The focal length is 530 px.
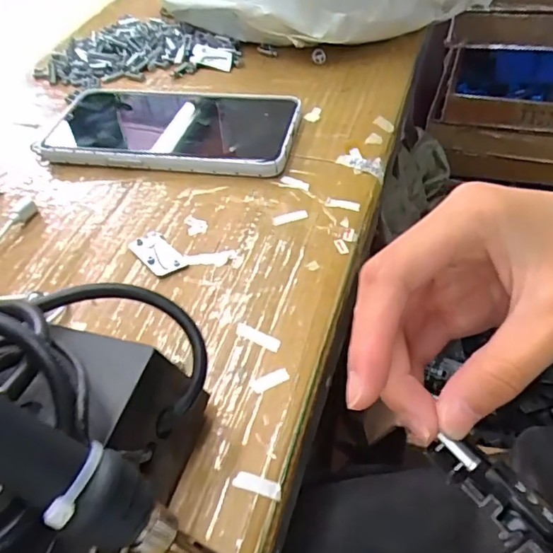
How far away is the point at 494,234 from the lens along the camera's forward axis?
6.72 inches

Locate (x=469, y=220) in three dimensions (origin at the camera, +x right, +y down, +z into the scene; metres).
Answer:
(0.061, -0.018, 0.169)

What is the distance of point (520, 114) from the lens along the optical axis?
822 millimetres

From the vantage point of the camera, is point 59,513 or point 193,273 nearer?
point 59,513

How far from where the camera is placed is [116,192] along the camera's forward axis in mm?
331

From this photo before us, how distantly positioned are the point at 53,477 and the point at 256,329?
0.431 feet

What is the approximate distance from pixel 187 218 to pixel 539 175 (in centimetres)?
76.3

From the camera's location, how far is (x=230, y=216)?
30.7cm

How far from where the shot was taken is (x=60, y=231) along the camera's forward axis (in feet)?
1.022

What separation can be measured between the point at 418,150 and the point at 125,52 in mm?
548

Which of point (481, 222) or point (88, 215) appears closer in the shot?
point (481, 222)

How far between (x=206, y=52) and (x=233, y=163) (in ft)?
0.516

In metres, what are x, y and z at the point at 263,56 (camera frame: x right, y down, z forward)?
(-0.011, -0.178, 0.433)

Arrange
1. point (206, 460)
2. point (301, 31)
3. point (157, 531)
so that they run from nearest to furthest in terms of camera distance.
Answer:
point (157, 531), point (206, 460), point (301, 31)

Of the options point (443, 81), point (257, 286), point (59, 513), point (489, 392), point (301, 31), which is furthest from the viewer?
point (443, 81)

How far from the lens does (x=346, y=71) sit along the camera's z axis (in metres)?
0.405

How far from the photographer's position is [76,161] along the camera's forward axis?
13.84 inches

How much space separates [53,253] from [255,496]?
0.593 ft

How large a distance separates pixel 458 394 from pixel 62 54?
429 mm

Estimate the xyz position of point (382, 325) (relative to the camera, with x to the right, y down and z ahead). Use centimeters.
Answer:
(3.2, 1.5, 16.2)

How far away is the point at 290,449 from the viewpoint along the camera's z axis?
0.217 m

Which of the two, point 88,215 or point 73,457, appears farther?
point 88,215

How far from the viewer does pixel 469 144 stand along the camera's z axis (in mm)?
892
